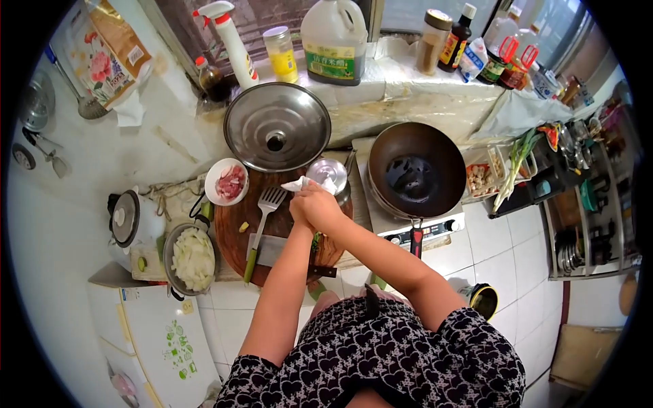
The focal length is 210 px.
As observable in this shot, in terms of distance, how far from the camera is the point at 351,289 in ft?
4.072

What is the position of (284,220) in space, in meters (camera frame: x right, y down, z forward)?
(-0.137, 0.058, 0.650)

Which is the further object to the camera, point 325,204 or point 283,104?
point 283,104

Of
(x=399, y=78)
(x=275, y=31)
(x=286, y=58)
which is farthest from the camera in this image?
(x=399, y=78)

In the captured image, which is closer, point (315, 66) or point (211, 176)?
point (315, 66)

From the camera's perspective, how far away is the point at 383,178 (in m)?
0.667

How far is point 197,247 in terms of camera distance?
0.641m

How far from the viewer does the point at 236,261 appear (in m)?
0.612

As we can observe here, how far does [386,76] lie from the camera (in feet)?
1.522

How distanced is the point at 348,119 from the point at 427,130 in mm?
275

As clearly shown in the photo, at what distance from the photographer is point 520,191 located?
3.107 ft

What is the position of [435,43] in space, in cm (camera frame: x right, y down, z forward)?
(27.1, -39.9, 36.1)

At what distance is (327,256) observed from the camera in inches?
23.69

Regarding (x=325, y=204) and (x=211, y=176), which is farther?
(x=211, y=176)

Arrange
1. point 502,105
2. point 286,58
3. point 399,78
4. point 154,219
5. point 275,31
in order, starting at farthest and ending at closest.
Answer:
point 154,219
point 502,105
point 399,78
point 286,58
point 275,31

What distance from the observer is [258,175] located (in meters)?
0.688

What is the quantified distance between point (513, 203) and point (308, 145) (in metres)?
1.338

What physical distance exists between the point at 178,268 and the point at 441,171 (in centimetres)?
100.4

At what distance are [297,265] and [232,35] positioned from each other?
504 millimetres

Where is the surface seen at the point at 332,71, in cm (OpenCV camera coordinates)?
(1.1, -29.7, 41.4)

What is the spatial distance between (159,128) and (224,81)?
0.249 m

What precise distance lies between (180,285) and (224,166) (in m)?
0.497

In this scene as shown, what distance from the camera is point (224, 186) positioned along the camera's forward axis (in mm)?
612
